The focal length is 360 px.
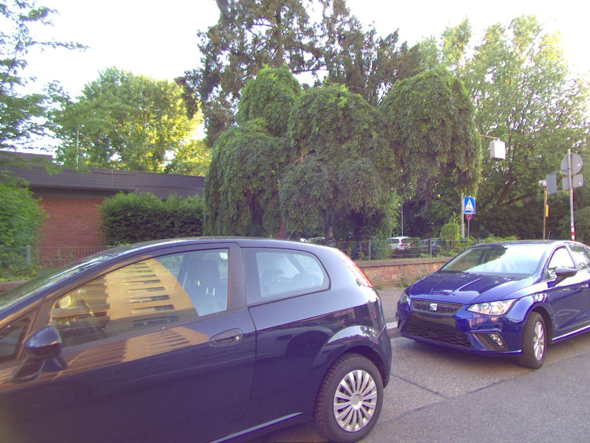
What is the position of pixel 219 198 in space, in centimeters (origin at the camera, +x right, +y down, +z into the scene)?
(-220, -65, 1064)

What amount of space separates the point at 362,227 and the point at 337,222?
33.1 inches

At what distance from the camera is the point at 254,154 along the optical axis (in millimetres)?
9797

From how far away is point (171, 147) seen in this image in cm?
4465

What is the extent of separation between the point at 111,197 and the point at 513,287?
42.6 feet

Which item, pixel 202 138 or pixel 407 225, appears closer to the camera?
pixel 202 138

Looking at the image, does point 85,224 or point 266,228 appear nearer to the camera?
point 266,228

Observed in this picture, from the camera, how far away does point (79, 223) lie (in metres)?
15.2

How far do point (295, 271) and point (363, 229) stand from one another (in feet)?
25.4

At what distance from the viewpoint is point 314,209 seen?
9.04m

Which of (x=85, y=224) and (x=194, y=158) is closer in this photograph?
(x=85, y=224)

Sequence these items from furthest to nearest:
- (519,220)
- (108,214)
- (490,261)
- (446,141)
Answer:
(519,220)
(108,214)
(446,141)
(490,261)

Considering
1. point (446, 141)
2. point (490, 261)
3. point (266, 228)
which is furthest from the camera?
point (266, 228)

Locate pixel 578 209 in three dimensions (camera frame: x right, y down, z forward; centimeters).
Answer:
(1931, -81, 2418)

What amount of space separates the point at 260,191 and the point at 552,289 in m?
7.26

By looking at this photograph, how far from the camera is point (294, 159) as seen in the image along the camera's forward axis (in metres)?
9.98

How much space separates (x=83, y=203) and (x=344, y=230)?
36.2 ft

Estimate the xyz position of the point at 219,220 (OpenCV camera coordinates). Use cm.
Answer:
(-214, -3, 1037)

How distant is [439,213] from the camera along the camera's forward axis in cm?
4320

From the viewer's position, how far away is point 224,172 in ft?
32.6

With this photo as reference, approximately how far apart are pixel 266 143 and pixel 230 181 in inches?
54.1

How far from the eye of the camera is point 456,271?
16.6 feet

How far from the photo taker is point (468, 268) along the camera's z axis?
514 cm
